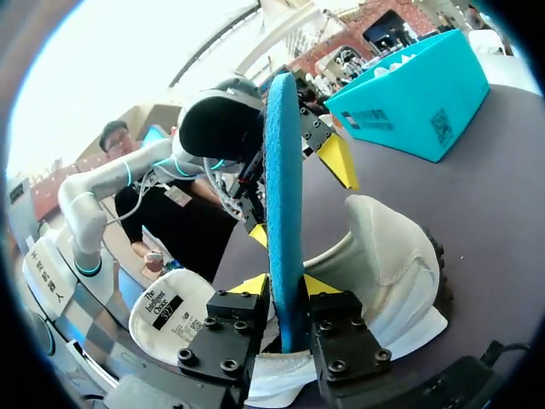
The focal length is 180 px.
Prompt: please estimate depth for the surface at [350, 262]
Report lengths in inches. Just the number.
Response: 4.5

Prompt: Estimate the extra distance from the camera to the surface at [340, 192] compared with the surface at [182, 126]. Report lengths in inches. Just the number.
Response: 8.9

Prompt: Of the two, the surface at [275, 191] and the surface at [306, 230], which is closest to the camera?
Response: surface at [275, 191]

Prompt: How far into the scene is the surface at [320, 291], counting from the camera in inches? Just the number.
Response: 3.4

